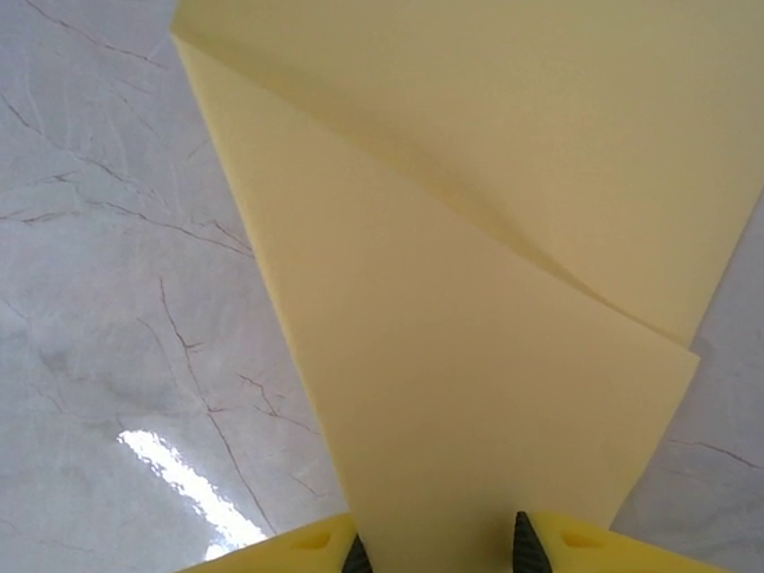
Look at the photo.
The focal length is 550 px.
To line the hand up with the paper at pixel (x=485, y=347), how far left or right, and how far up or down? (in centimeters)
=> right 0.8 cm / up 2.3 cm
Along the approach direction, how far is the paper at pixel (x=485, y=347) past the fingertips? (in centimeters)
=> 2.6 cm
